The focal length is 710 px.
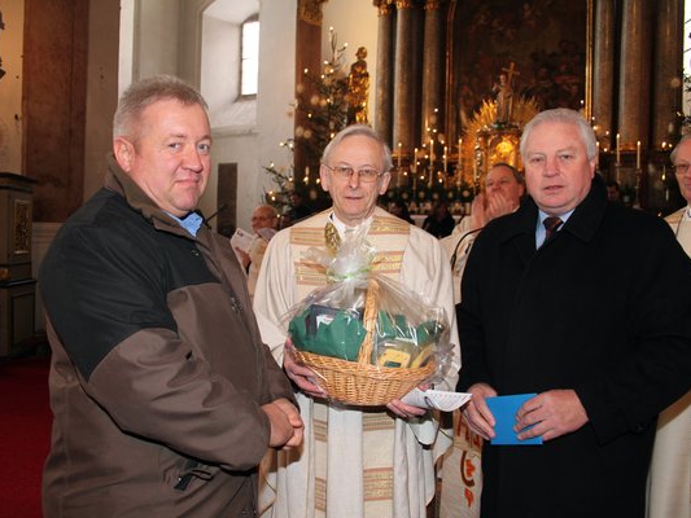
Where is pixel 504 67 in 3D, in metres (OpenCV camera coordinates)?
(3.30, -3.96, 14.69)

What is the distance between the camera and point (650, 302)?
2340 mm

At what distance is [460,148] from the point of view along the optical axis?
46.5ft

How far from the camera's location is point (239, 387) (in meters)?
2.00

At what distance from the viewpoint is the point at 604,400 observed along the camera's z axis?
2253 mm

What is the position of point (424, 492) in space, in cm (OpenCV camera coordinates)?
(34, 102, 309)

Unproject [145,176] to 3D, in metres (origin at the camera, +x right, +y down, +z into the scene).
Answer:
(-0.56, -0.23, 2.00)

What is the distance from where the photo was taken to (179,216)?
215 centimetres

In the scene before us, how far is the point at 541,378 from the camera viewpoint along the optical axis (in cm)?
243

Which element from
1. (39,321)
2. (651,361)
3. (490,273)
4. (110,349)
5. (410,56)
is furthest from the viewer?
(410,56)

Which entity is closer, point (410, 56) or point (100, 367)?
point (100, 367)

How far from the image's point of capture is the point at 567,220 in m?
2.51

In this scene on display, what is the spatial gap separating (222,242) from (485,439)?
1.20m

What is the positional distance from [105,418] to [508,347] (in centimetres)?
138

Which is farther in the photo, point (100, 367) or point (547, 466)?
point (547, 466)

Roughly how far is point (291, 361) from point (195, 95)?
103cm

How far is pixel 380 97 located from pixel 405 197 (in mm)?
3108

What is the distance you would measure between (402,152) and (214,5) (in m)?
7.66

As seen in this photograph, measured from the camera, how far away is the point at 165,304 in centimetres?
183

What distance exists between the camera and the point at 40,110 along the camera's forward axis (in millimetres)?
9856

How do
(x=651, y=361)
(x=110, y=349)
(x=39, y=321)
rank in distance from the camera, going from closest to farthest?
(x=110, y=349) → (x=651, y=361) → (x=39, y=321)

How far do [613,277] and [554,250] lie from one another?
217mm

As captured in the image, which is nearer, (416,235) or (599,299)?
(599,299)
